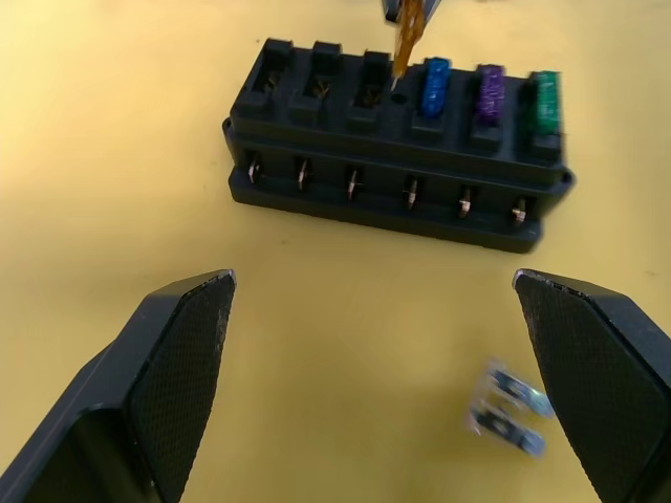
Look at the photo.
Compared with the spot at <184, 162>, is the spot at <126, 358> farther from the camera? no
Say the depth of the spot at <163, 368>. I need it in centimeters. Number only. 6.3
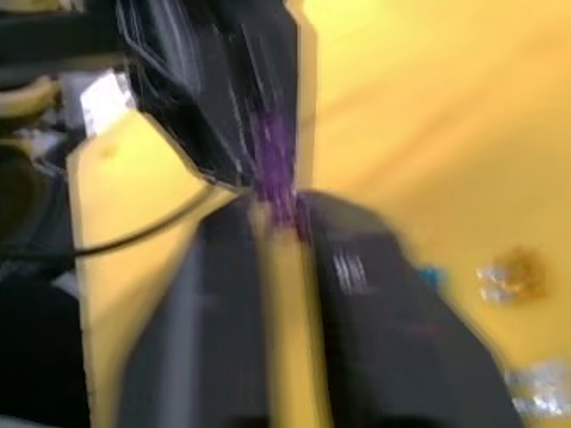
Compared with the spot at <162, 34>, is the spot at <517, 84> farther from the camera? yes
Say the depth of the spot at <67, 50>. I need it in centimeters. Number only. 15.7
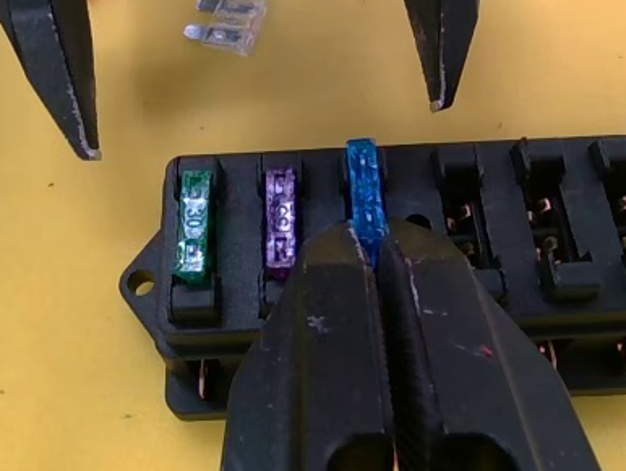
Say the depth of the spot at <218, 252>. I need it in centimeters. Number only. 11.2
